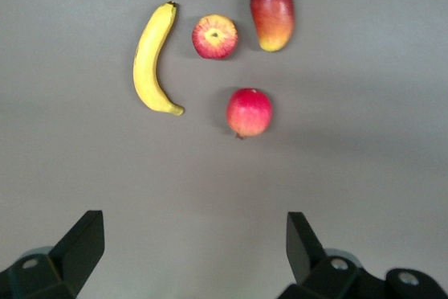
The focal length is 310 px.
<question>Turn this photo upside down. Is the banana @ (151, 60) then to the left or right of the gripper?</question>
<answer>Right</answer>
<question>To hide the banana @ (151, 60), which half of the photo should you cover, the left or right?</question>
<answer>Left</answer>
